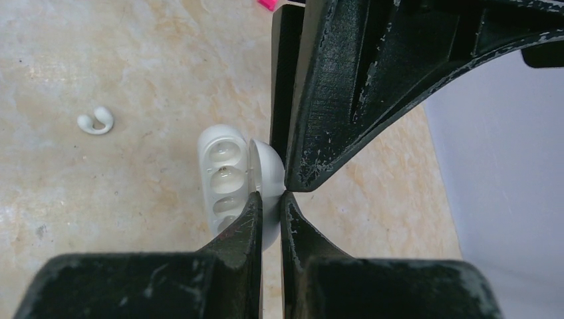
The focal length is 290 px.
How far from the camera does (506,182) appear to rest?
0.515 metres

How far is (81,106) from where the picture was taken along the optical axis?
26.0 cm

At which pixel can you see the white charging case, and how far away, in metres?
(223, 179), 0.144 metres

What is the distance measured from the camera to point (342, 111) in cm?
10.4

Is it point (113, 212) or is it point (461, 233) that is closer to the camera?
point (113, 212)

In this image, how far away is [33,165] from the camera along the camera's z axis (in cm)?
23.3

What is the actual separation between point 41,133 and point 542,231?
703 millimetres

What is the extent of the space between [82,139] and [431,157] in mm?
575

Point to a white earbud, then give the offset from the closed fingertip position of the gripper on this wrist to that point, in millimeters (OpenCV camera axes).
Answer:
(95, 121), offset (-167, -57, 112)

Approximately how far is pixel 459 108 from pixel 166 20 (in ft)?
1.772

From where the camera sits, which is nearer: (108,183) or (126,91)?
(108,183)

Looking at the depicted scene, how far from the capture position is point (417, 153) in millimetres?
548

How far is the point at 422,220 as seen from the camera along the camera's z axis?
0.515m

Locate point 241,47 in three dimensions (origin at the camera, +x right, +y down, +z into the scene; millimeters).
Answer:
(-53, -147, 371)

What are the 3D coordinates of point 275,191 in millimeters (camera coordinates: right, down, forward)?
(-3, 14, 129)

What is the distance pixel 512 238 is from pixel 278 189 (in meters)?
0.587

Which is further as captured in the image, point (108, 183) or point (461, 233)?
point (461, 233)

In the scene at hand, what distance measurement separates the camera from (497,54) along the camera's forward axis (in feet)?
0.325

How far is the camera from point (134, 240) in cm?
26.2
